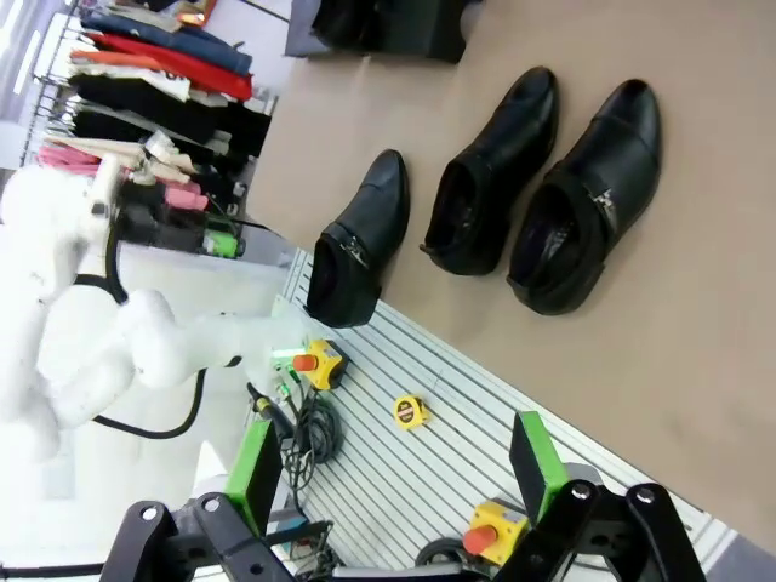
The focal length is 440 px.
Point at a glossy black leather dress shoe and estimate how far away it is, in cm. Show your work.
Position in the image: (357, 245)
Edge pixels: (326, 323), (395, 151)
Size in the image = sqrt((395 - 326)^2 + (323 - 151)^2) = 185 px
Physical size: about 27.0 cm
Distance = focal length * physical size / size in the image = 440 * 27.0 / 185 = 64.2 cm
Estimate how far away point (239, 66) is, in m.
1.594
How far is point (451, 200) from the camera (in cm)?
48.0
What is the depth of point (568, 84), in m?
0.466
